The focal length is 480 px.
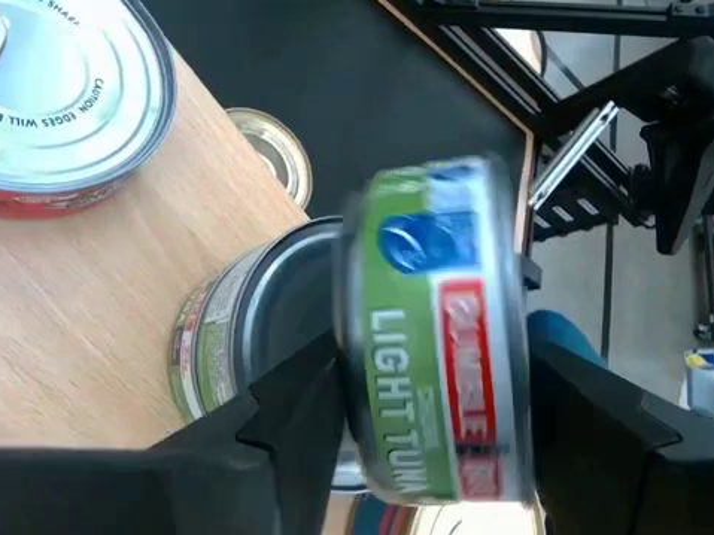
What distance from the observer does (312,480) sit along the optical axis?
76 mm

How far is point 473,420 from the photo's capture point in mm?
85

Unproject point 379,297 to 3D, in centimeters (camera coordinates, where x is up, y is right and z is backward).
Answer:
(-0.5, 0.4, -8.7)

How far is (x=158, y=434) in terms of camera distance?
0.175 m

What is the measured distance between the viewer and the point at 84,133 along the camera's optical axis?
152 millimetres

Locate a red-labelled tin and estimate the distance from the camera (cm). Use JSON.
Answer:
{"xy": [20, 90], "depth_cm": 14.5}

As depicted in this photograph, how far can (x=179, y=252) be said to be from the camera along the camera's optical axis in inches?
7.57

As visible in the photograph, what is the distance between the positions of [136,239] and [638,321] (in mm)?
2797

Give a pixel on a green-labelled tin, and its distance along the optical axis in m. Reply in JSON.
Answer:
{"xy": [207, 350], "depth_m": 0.151}

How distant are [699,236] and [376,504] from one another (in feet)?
12.566

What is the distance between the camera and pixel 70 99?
0.152 m

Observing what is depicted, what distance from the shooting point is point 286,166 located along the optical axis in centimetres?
35.6

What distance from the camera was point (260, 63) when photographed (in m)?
0.409

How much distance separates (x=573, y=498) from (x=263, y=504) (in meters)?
0.051

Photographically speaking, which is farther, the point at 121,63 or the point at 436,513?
the point at 436,513

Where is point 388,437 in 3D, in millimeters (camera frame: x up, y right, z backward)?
(-32, 6, -89)

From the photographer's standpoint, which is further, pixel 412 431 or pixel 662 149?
pixel 662 149

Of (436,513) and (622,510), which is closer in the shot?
(622,510)

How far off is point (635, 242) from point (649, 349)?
60.3 centimetres
